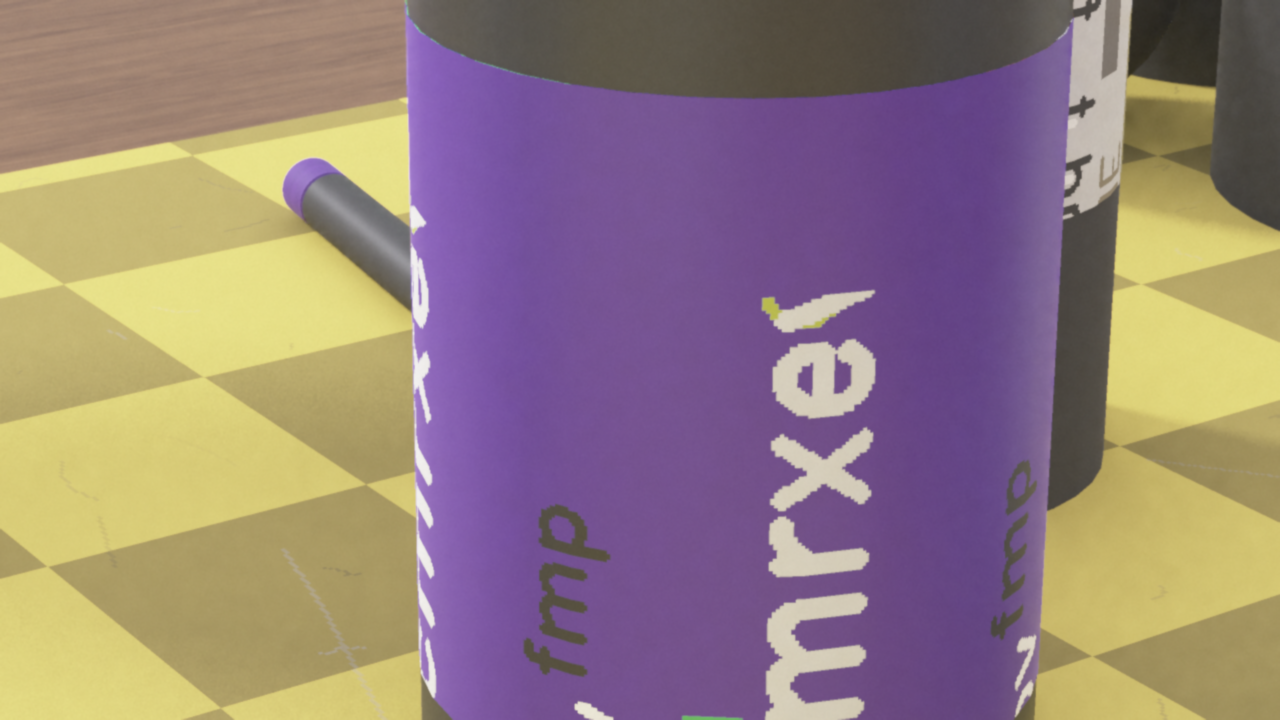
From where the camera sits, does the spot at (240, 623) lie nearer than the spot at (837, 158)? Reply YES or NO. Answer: NO
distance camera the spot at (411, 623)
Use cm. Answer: 40.2
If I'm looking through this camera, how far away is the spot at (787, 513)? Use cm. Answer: 32.0
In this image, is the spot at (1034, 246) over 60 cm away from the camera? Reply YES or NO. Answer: NO
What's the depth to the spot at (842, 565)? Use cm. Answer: 32.4
